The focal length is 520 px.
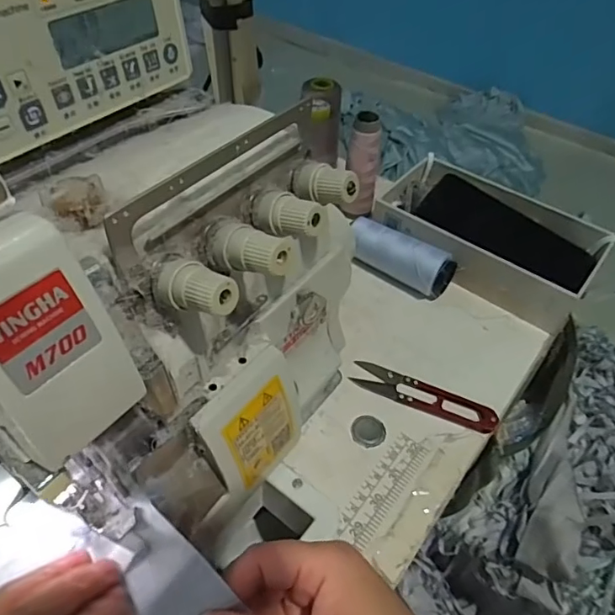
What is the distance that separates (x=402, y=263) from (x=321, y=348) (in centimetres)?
13.4

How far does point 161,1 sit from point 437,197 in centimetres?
33.3

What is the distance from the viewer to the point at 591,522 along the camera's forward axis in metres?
0.735

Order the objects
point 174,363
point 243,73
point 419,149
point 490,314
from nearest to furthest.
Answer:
1. point 174,363
2. point 490,314
3. point 243,73
4. point 419,149

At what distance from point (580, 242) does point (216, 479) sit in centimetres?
43.5

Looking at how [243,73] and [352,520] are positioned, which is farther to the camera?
[243,73]

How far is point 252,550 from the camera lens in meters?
0.246

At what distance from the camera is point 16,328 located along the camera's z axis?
168 mm

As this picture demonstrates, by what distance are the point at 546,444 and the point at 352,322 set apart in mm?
473

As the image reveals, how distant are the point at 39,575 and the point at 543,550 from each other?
0.694 m

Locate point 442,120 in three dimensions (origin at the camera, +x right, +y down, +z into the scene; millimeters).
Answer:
(591, -821, 2293)

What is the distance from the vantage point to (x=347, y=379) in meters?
0.432

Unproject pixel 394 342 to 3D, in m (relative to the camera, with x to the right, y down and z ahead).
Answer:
(0.080, 0.033, 0.476)

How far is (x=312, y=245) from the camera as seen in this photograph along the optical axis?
32.6cm

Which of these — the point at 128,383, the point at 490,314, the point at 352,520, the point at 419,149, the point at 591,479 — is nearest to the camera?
the point at 128,383

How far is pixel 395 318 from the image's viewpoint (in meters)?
0.485

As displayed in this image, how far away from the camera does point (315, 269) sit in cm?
33.8

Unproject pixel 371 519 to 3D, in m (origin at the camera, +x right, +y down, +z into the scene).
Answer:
(0.045, 0.148, 0.358)

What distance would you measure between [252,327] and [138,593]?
0.483 feet

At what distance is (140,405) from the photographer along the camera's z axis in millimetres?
253

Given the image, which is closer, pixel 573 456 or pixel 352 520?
pixel 352 520

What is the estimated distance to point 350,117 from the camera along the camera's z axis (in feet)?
7.335

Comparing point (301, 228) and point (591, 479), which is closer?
point (301, 228)
